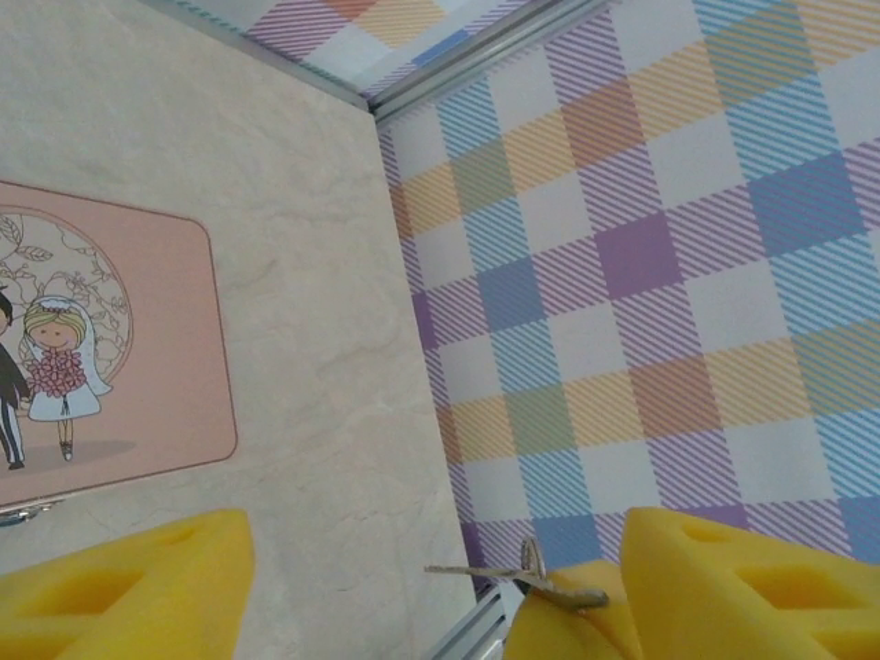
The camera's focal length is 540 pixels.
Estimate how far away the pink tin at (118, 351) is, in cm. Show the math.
True span ≈ 17.4 cm
Edge pixels: (118, 205), (118, 481)
Span in pixels = 481 − 205 = 276 px
Distance = focal length × true span ÷ span in pixels = 540 × 17.4 ÷ 276 = 34.0 cm
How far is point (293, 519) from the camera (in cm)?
50.7
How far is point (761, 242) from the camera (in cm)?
59.1
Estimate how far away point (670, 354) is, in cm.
64.6
